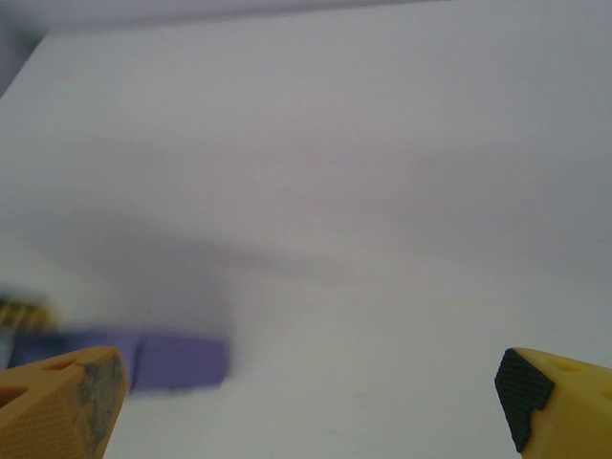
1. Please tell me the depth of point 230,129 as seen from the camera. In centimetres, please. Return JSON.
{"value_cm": 47.0}
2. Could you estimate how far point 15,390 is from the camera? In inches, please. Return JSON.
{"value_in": 2.8}
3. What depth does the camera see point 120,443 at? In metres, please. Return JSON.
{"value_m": 0.343}
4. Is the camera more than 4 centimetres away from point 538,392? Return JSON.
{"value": true}
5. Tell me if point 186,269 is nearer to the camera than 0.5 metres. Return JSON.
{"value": true}
